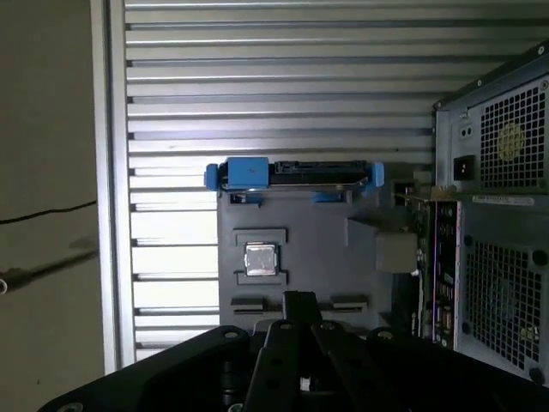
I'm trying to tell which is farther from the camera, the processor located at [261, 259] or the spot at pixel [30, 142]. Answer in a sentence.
Of the processor located at [261, 259] and the spot at pixel [30, 142], the more distant from the viewpoint is the spot at pixel [30, 142].

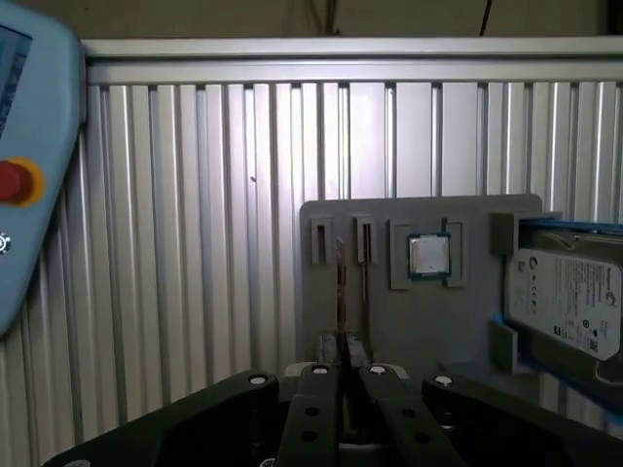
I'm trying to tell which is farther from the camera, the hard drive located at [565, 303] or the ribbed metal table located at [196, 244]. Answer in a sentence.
Of the hard drive located at [565, 303] and the ribbed metal table located at [196, 244], the more distant from the viewpoint is the ribbed metal table.

